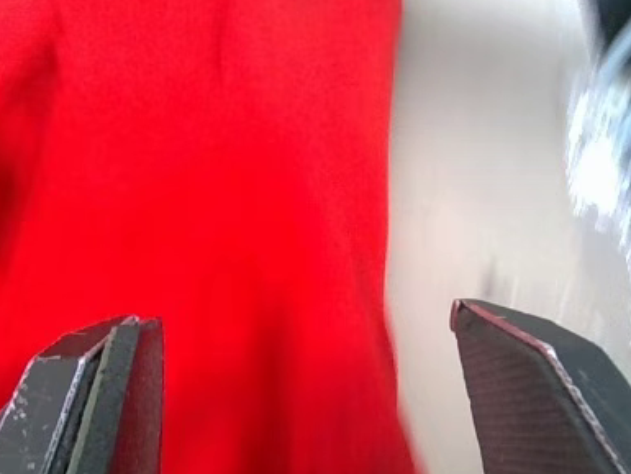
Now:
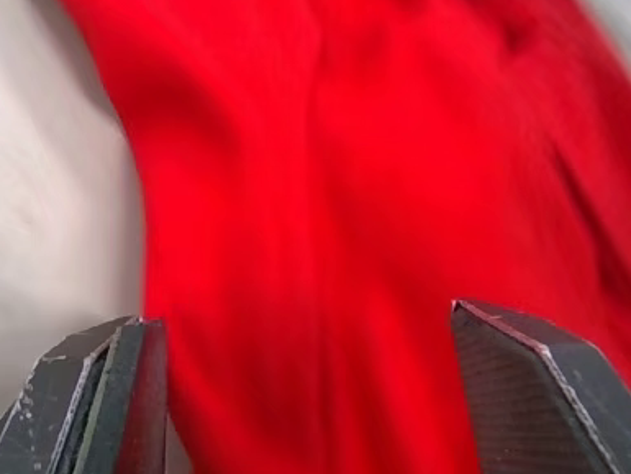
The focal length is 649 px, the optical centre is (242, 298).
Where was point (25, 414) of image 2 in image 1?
on the gripper
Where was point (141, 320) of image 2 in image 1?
on the gripper
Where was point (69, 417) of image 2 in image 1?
on the gripper
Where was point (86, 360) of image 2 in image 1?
on the gripper
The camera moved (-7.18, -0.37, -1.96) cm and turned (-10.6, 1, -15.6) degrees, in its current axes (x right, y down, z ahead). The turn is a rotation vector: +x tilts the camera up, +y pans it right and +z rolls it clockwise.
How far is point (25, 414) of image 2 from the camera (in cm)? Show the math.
Match in image 1: it moves with the camera, so can't triangulate
Depth ≈ 6.6 cm
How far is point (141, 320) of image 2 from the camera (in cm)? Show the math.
Match in image 1: it moves with the camera, so can't triangulate
Depth ≈ 8.4 cm
